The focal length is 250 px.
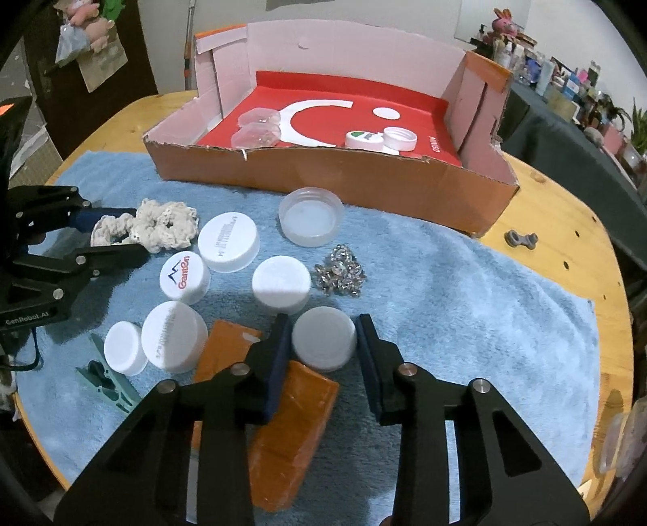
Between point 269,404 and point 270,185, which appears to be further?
point 270,185

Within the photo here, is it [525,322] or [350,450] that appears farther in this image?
[525,322]

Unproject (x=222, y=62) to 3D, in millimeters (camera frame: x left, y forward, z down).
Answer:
(106, 192, -212)

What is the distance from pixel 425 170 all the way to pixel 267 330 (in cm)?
11.5

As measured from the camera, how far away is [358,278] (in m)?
0.123

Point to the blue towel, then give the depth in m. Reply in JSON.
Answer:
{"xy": [465, 291], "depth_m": 0.130}

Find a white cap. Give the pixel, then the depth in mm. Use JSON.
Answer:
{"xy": [324, 344], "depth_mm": 107}

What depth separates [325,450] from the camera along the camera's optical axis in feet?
0.295

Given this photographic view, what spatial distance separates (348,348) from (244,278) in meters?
0.069

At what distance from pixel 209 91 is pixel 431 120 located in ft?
0.825

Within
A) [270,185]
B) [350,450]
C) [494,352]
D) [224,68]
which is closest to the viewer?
[350,450]

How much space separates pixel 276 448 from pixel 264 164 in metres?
0.147

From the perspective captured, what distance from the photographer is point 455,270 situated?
138 mm

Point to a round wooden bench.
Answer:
(566, 227)

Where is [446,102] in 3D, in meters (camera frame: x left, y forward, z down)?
(-0.152, 0.232, -0.191)

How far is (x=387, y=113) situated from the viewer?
0.793ft

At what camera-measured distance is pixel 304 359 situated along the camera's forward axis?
104 millimetres

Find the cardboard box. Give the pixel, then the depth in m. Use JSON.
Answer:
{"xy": [324, 174], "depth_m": 0.139}

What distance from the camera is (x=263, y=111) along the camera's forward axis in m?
0.201

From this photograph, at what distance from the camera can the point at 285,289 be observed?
0.121 metres

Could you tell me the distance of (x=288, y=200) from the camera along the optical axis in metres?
0.150

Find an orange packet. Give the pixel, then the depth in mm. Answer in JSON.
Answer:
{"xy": [291, 425], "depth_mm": 87}
